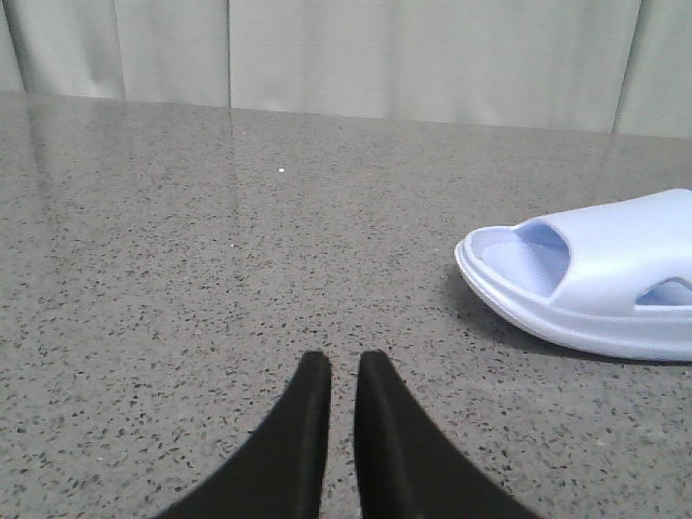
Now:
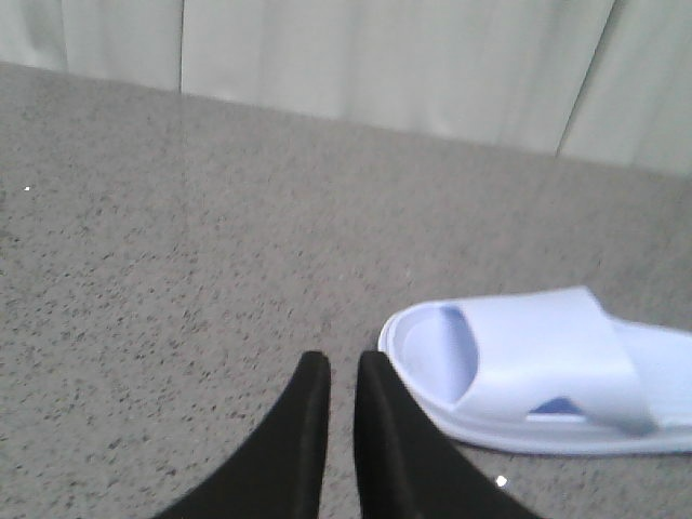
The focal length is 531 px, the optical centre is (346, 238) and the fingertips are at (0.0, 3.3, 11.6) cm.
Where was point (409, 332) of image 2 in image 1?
[485, 249]
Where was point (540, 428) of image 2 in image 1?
[653, 321]
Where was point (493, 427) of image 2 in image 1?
[597, 322]
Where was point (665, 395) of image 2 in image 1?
out of view
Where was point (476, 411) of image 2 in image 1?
[575, 303]
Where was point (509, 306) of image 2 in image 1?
[597, 211]
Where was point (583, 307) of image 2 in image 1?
[686, 204]
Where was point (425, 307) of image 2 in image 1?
[501, 229]
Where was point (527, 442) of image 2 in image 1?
[640, 343]
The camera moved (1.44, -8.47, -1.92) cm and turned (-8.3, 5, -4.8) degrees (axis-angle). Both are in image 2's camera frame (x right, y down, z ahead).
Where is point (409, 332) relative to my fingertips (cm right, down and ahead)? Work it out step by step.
Match in image 1: (485, 249)
Lens distortion: small
Corrected for the turn = (485, 249) rotated by (8.3, -5, 4.8) degrees = (439, 182)
Parallax in y = 182 − 332 = -150 px
Pixels from centre = 182 − 238 = -56 px
Depth = (focal length × move down − pixels from centre × move ahead) / parallax = (531 × (-8.47) − (-56) × (-1.92)) / (-150) = (-4497.57 − 107.52) / (-150) = -4605.09 / (-150) = 30.7 cm
Right of the camera = (x − centre x) × depth / focal length = (409 − 346) × 30.7 / 531 = 3.6 cm
Down from the camera = (y − centre y) × depth / focal length = (332 − 238) × 30.7 / 531 = 5.4 cm
Offset = (right, down, depth) − fingertips = (3.6, 5.4, 30.7) − (0.0, 3.3, 11.6) = (3.6, 2.1, 19.1) cm
Between the fingers? no
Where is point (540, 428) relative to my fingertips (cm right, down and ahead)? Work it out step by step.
Match in image 1: (653, 321)
Lens distortion: small
Corrected for the turn = (653, 321) rotated by (8.3, -5, 4.8) degrees = (586, 264)
Parallax in y = 264 − 428 = -164 px
Pixels from centre = 264 − 238 = 26 px
Depth = (focal length × move down − pixels from centre × move ahead) / parallax = (531 × (-8.47) − 26 × (-1.92)) / (-164) = (-4497.57 − (-49.92)) / (-164) = -4447.65 / (-164) = 27.1 cm
Right of the camera ≈ 9.7 cm
Down from the camera ≈ 9.6 cm
Offset = (right, down, depth) − fingertips = (9.7, 9.6, 27.1) − (0.0, 3.3, 11.6) = (9.7, 6.3, 15.5) cm
Between the fingers? no
